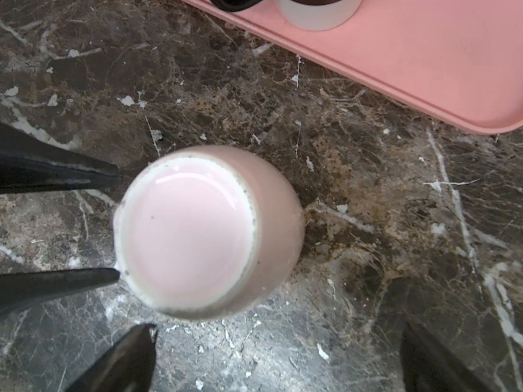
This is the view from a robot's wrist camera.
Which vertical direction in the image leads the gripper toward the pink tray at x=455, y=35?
Up
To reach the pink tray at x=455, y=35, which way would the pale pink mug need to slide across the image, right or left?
Right
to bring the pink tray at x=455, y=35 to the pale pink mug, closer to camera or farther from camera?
Closer
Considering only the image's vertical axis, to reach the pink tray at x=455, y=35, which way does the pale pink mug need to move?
Up
